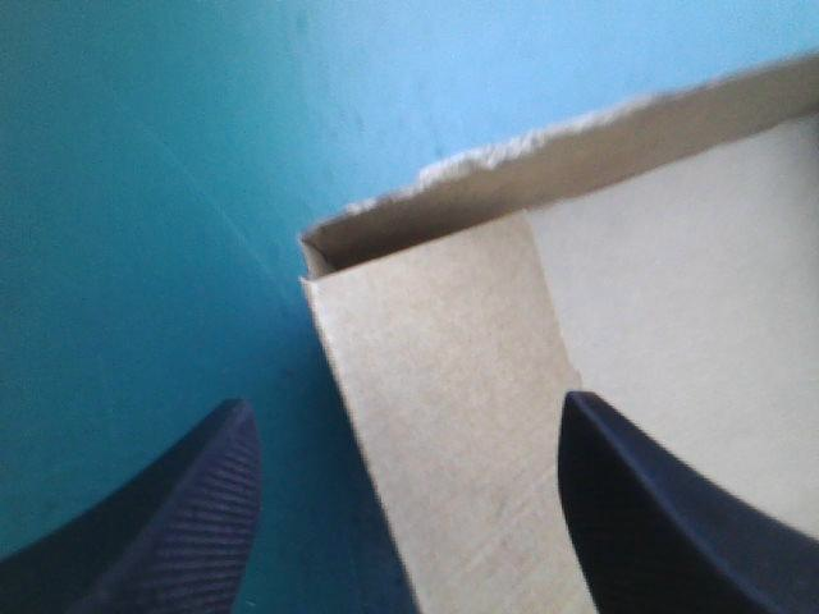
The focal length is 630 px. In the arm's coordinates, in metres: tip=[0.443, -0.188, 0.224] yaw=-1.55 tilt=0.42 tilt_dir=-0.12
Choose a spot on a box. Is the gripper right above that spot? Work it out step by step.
Box: pixel (623, 255)
Where the gripper would land: (386, 370)
Offset right in the picture: about 0.100 m
Offset up in the picture: about 0.046 m
Picture right, in the arm's axes = (cos(yaw), sin(yaw)) = (cos(-1.55), sin(-1.55)) = (0.021, -1.000)
Picture up, in the arm's axes = (-sin(yaw), cos(yaw)) = (1.000, 0.021)
Move = offset right * picture right + offset up * picture up = 0.100 * (0.021, -1.000) + 0.046 * (1.000, 0.021) = (0.048, -0.099) m
New position = tip + move = (0.443, -0.188) + (0.048, -0.099) = (0.491, -0.287) m
Length of the move = sqrt(0.048^2 + (-0.099)^2) = 0.110 m
Lined up (within 0.02 m)? 0.110 >= 0.02, so no
